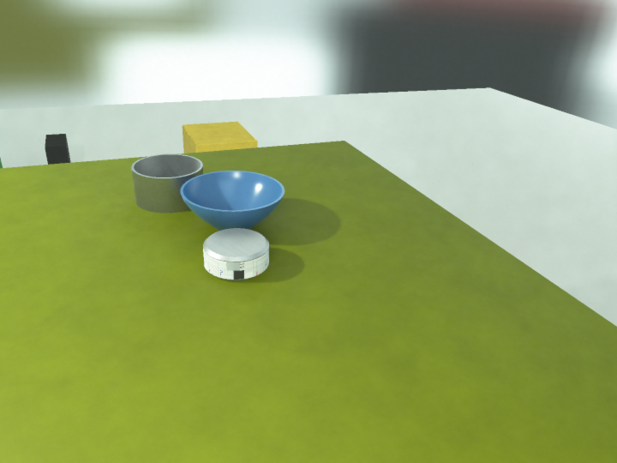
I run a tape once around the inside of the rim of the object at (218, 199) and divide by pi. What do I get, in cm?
approximately 14.5 centimetres
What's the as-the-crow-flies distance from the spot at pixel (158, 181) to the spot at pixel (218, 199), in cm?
approximately 9.4 centimetres
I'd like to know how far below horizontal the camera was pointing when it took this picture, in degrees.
approximately 28 degrees
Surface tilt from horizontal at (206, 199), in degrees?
approximately 49 degrees
